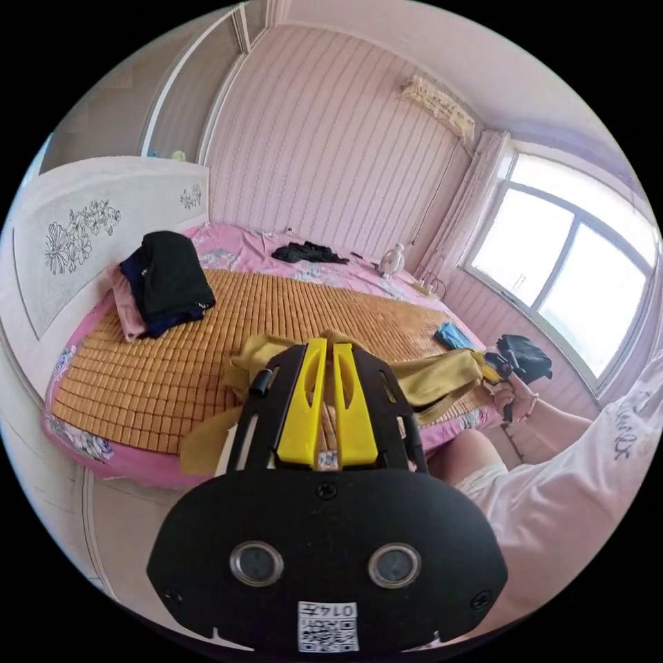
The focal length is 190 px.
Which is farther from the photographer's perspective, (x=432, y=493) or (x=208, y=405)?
(x=208, y=405)

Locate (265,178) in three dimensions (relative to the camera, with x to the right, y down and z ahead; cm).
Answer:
(-79.4, -181.9, 170.6)

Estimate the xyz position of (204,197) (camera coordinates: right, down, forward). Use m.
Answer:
(-1.392, -1.492, 1.465)

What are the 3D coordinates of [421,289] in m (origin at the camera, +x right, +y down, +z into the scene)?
(0.990, -0.546, 2.060)

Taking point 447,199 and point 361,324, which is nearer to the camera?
point 361,324

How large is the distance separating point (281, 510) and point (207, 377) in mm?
600

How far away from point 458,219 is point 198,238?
3327mm

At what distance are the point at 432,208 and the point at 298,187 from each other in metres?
1.987

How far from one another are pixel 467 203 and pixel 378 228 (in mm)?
1492

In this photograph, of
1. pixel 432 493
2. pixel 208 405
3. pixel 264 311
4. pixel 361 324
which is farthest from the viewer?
pixel 361 324

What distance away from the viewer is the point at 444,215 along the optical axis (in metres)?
2.453

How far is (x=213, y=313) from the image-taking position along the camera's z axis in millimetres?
722

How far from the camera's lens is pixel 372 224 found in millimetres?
2390

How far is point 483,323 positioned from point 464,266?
983 mm

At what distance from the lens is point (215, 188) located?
5.184ft

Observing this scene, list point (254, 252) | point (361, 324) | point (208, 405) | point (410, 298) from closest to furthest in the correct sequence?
point (208, 405), point (361, 324), point (254, 252), point (410, 298)

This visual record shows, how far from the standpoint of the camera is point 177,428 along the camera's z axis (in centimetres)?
36.3

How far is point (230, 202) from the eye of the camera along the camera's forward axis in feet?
5.754

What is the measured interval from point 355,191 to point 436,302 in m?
1.691

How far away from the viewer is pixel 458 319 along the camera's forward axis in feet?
6.018

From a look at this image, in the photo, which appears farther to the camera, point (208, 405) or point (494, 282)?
point (494, 282)

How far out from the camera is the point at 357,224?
2.363 metres

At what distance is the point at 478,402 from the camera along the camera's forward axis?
2.847ft
